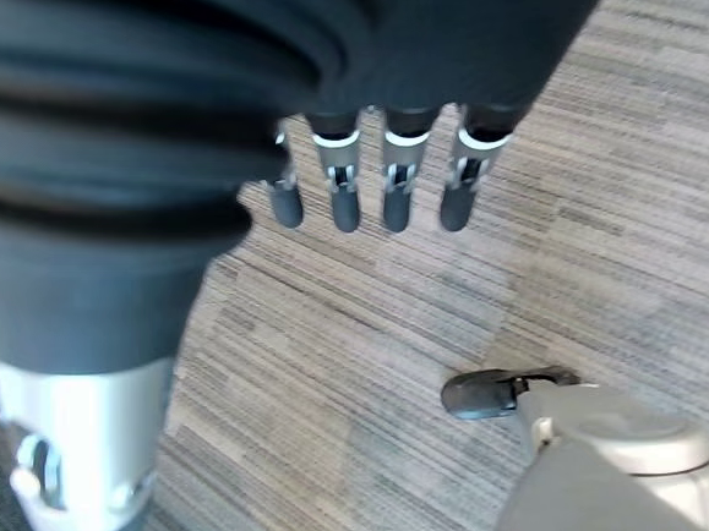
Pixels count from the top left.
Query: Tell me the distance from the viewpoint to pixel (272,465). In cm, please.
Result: 62.5 centimeters.
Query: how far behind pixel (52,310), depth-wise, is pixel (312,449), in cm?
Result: 54.0 centimeters.
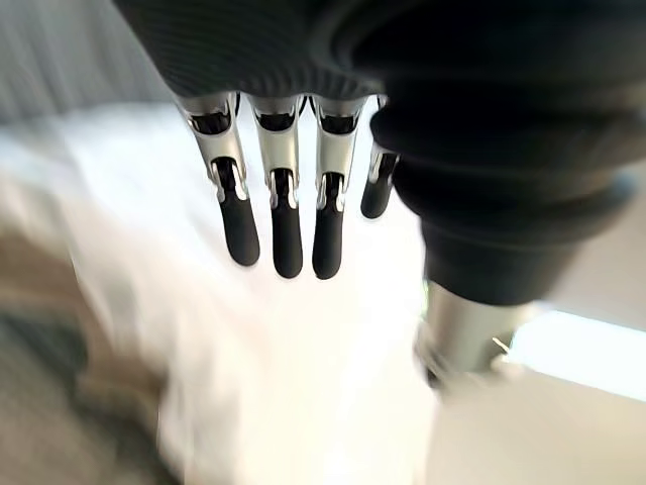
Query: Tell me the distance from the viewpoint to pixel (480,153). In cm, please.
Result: 8.6 centimeters.
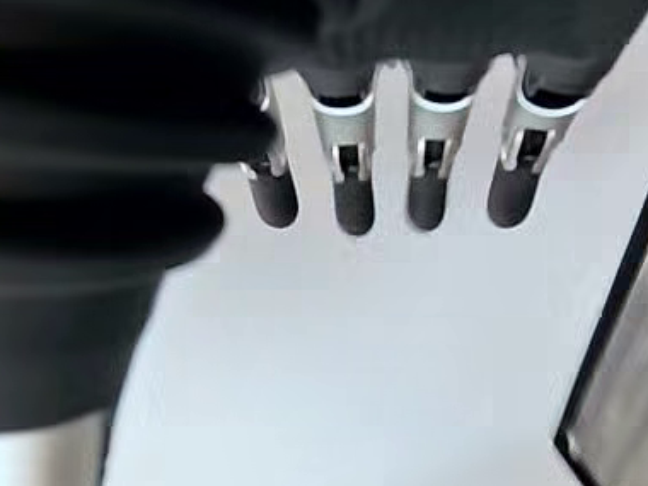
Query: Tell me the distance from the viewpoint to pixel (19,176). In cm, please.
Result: 6.7 centimeters.
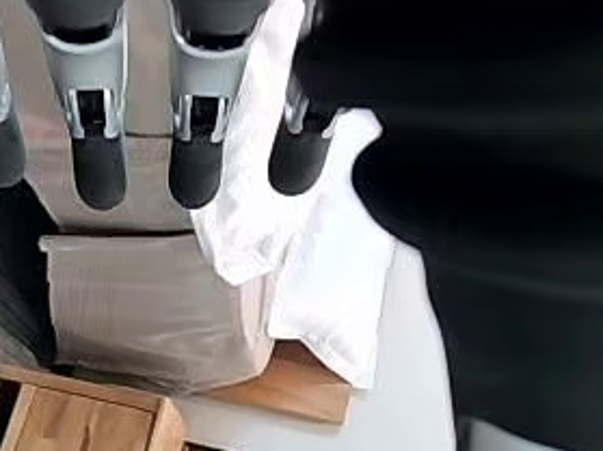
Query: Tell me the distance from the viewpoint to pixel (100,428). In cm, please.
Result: 124.7 centimeters.
